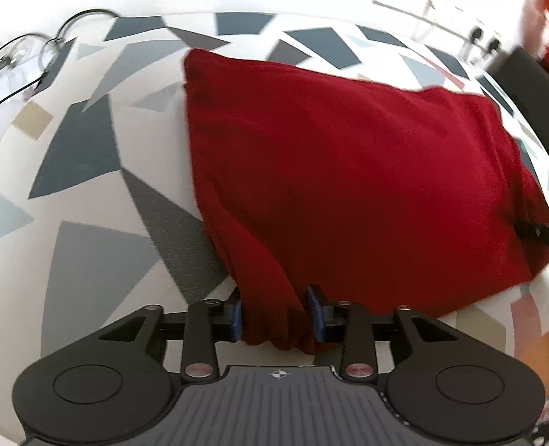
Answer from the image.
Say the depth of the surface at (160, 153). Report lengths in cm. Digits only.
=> 21.2
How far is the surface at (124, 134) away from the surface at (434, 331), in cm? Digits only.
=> 26.8
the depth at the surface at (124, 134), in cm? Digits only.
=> 21.9
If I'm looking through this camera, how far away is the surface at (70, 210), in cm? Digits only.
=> 18.1
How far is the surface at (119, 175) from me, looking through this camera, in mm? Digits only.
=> 198
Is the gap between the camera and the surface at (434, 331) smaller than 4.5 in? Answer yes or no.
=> Yes.
